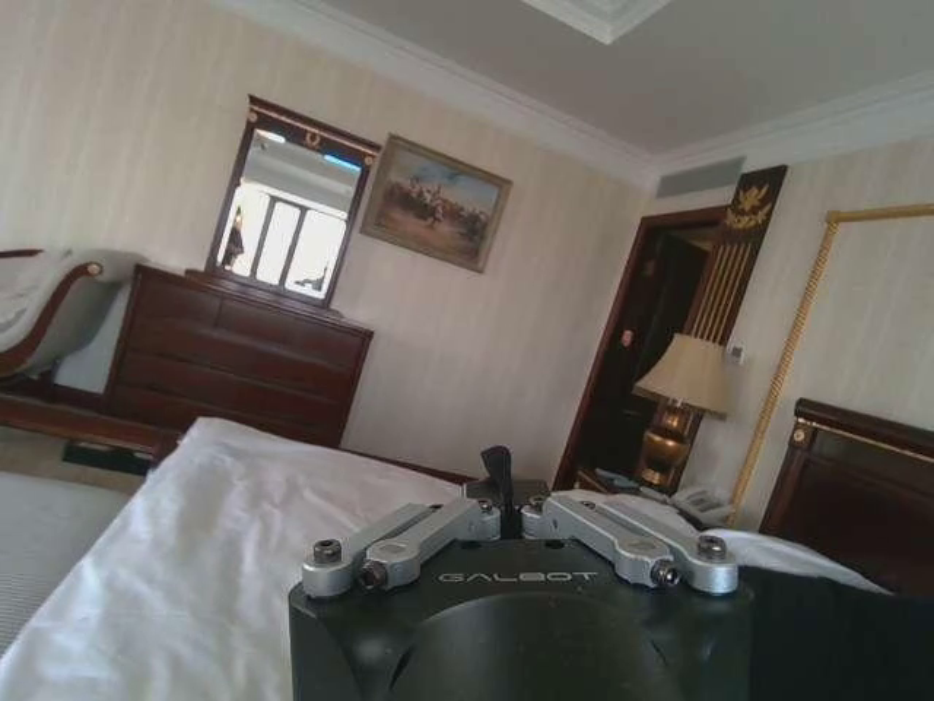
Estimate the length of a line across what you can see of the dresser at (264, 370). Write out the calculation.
Real size: about 112.5 cm
Opposite edges: (122, 335), (353, 393)
Size in the image = sqrt((353 - 122)^2 + (393 - 335)^2) = 238 px
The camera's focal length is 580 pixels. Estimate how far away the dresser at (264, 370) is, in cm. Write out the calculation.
Depth = focal length * real size / size in the image = 580 * 112.5 / 238 = 274.2 cm
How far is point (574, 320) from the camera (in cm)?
388.1
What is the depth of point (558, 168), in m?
3.672
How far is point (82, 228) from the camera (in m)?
2.994
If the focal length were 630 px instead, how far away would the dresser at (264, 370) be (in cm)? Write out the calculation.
Depth = focal length * real size / size in the image = 630 * 112.5 / 238 = 297.8 cm
